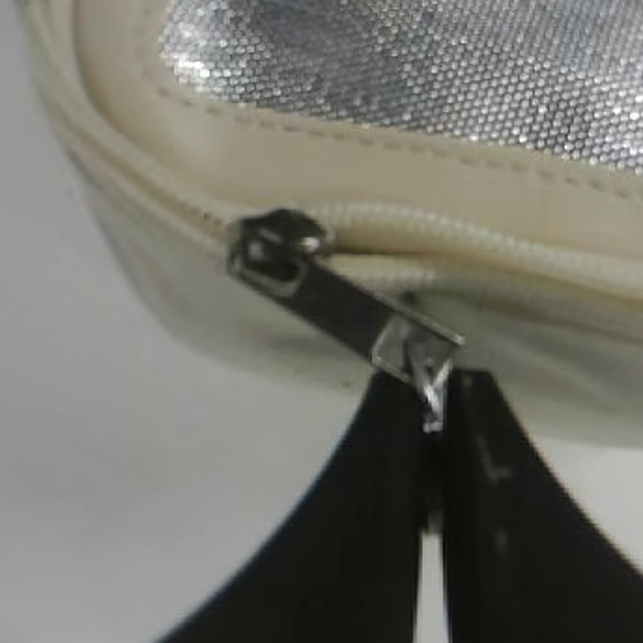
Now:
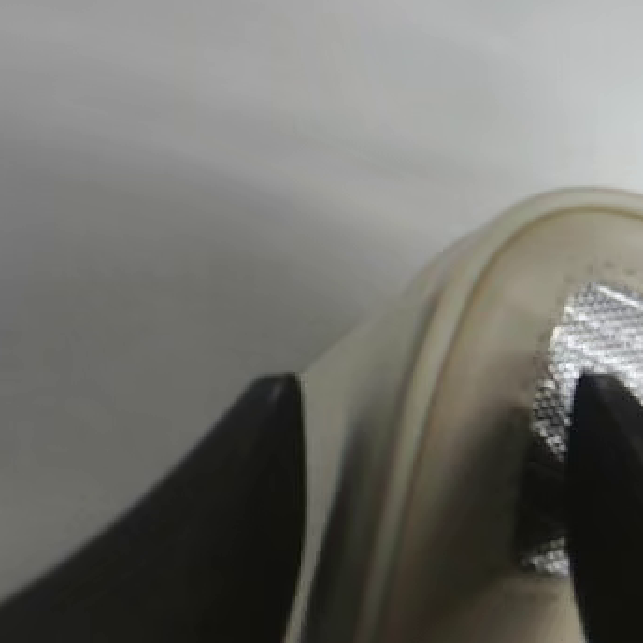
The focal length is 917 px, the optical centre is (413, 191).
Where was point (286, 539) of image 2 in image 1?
on the gripper
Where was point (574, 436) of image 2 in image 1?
on the gripper
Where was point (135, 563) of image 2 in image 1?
on the gripper
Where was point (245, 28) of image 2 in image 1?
out of view
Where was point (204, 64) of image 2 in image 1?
out of view
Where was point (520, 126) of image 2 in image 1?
out of view
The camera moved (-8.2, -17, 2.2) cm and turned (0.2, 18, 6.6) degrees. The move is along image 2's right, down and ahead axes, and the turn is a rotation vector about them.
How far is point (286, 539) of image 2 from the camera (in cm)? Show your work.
In image 1: it moves with the camera, so can't triangulate
Depth by eye ≈ 10.7 cm
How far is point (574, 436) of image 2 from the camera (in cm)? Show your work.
In image 1: it moves with the camera, so can't triangulate
Depth by eye ≈ 11.1 cm
